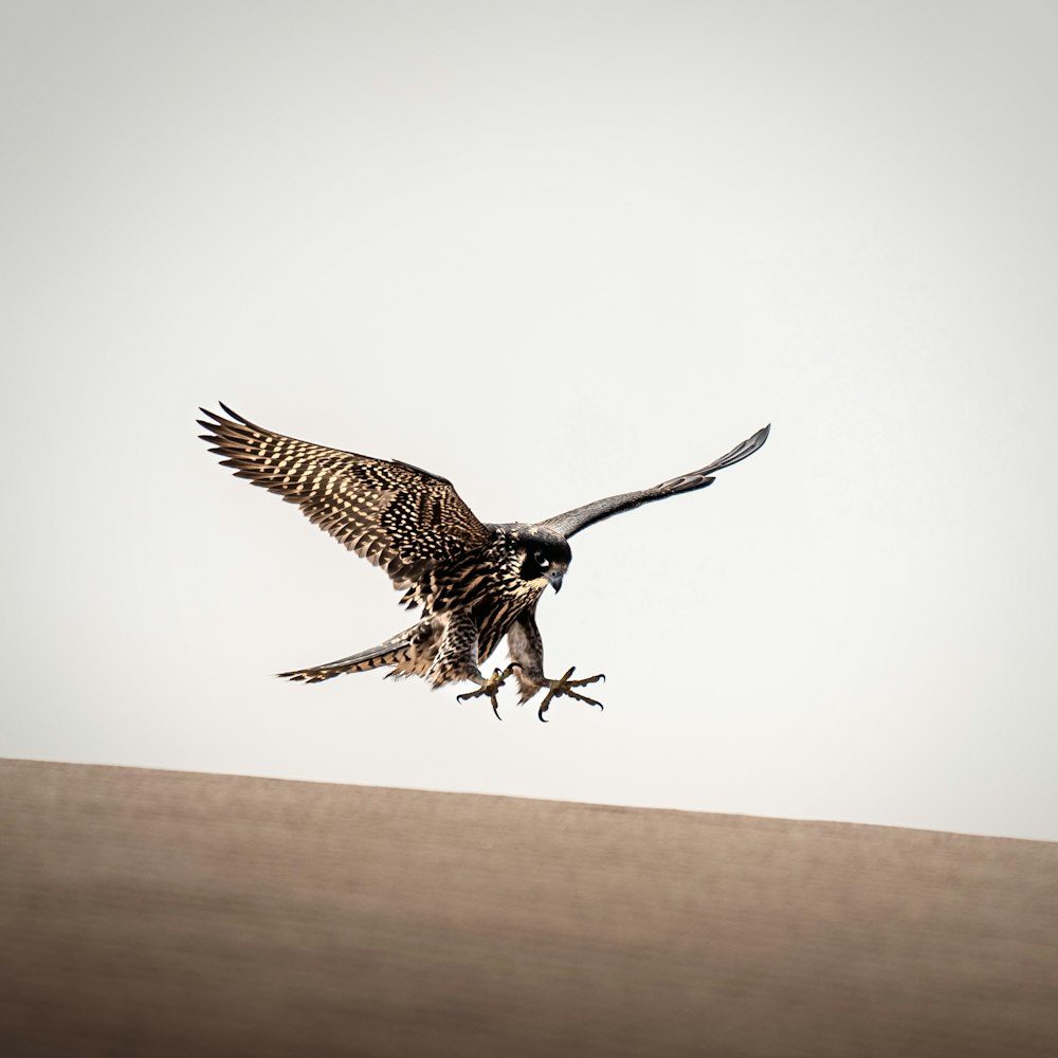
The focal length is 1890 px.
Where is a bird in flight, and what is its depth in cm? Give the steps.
Location: (435, 557)
Edges: (202, 438), (600, 675)
Size in pixels = √((600 − 202)² + (675 − 438)²) = 463 px
Real size ≈ 63.0 cm
Depth = focal length × real size ÷ size in pixels = 1890 × 63.0 ÷ 463 = 257.2 cm
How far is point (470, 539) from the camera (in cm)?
257.7
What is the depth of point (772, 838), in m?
2.116
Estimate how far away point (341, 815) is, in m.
2.183
